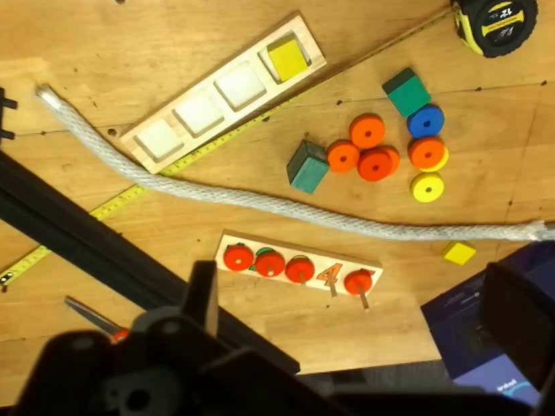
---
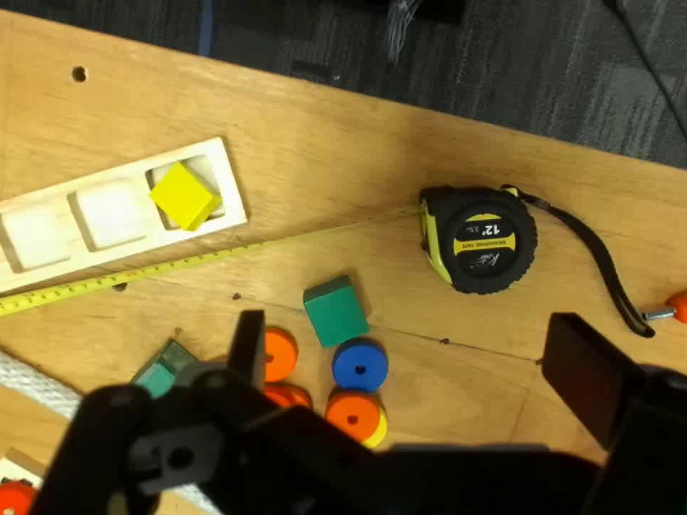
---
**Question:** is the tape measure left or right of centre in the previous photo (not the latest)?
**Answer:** right

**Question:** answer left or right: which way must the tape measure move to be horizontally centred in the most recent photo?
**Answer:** left

